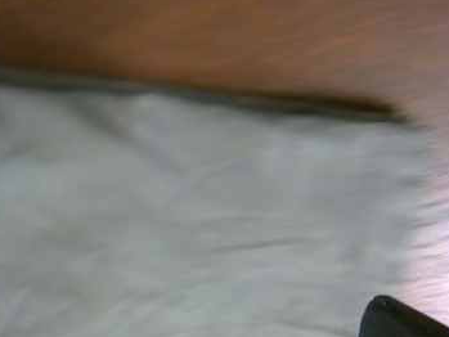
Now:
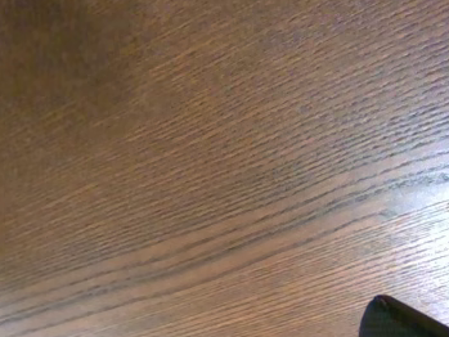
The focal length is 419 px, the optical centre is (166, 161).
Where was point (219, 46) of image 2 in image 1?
[362, 42]
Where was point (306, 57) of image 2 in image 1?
out of view
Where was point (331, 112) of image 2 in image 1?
out of view
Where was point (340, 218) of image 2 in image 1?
out of view
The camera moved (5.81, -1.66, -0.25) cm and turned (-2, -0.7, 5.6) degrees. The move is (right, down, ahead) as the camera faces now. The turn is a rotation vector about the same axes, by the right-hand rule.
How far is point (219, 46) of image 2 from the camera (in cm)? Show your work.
Match in image 1: (362, 42)
Lens distortion: small
Corrected for the turn = (362, 42) rotated by (2, 0.7, -5.6) degrees = (357, 6)
Parallax in x = 357 - 219 = 138 px
Pixels from centre = 357 - 166 = 191 px
Depth = (focal length × move right - pixels from centre × move ahead) / parallax = (419 × 5.81 - 191 × (-0.25)) / 138 = (2434.39 - (-47.75)) / 138 = 2482.14 / 138 = 18.0 cm
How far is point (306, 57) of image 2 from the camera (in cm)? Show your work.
Match in image 1: out of view, so can't triangulate
Depth ≈ 17.4 cm
